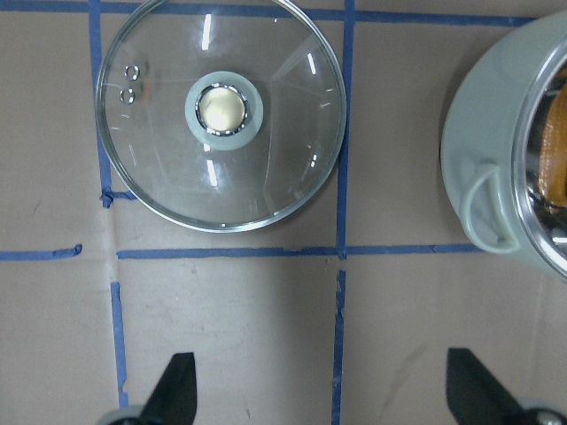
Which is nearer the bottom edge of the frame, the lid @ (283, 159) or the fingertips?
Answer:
the fingertips
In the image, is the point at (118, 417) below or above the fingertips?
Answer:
below
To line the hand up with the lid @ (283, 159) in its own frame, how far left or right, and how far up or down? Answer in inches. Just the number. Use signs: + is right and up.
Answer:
(-0.6, 3.3)
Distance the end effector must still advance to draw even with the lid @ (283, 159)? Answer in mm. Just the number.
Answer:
270
